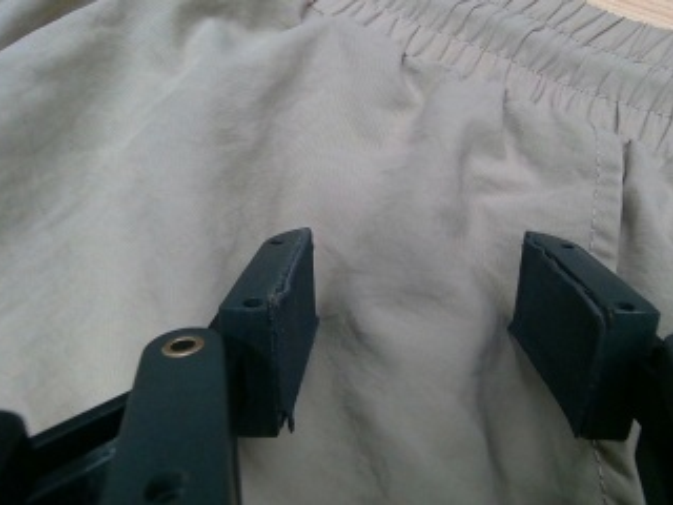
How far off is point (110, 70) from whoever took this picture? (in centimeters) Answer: About 16.7 centimeters
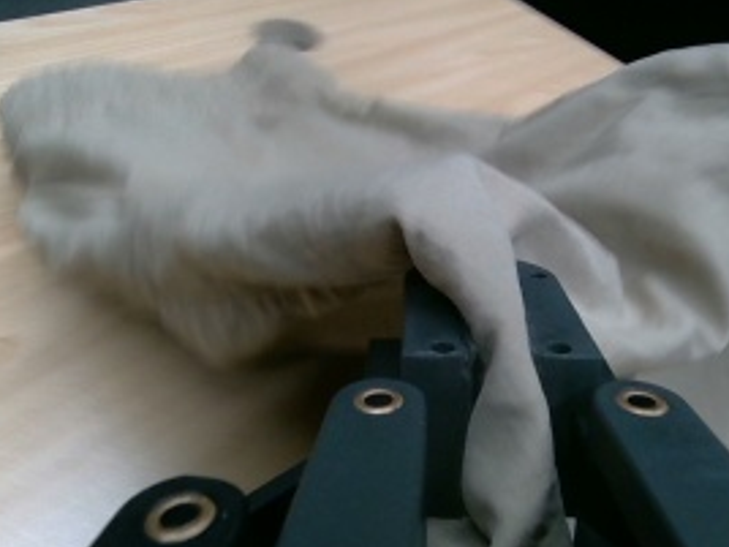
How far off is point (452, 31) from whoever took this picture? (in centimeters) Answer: About 50.1 centimeters
